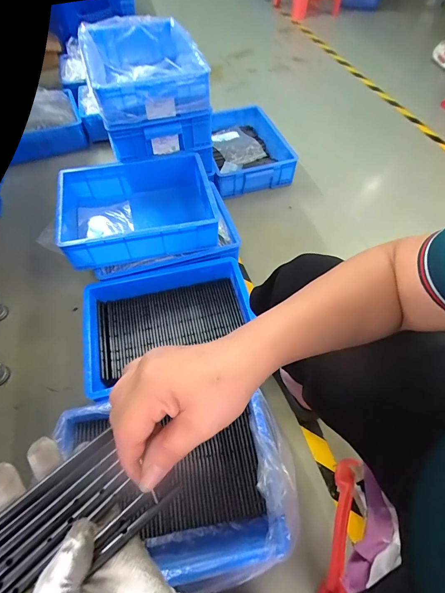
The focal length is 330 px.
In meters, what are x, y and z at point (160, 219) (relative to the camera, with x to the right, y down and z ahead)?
(-0.196, -0.242, 1.034)

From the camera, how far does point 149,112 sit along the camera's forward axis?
943mm

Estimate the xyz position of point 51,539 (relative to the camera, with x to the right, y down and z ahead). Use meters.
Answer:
(-0.111, 0.157, 0.214)

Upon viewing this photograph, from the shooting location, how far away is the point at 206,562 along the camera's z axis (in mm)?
550

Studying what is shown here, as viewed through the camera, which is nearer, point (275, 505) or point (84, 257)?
point (275, 505)

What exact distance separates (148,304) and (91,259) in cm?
19.0

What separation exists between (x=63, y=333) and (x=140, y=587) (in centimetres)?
87.7

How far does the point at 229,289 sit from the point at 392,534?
0.66 meters

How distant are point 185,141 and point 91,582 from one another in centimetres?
108.0

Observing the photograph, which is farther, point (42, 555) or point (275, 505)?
point (275, 505)

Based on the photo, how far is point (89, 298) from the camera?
869 mm

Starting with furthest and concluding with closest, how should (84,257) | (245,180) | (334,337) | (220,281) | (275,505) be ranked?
(245,180)
(220,281)
(84,257)
(275,505)
(334,337)

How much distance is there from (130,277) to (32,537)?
2.424 ft

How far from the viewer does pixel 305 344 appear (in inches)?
10.83

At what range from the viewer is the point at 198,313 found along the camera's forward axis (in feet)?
2.95

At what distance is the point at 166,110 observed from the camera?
0.96 metres

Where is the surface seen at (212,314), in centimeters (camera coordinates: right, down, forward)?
(-2.6, 4.9, 89.5)

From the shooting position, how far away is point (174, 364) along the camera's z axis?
0.742ft

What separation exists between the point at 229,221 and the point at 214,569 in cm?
82.2

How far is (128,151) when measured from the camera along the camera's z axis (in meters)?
1.02

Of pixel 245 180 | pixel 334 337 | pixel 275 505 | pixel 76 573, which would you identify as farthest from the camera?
pixel 245 180

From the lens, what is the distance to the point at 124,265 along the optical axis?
924 millimetres
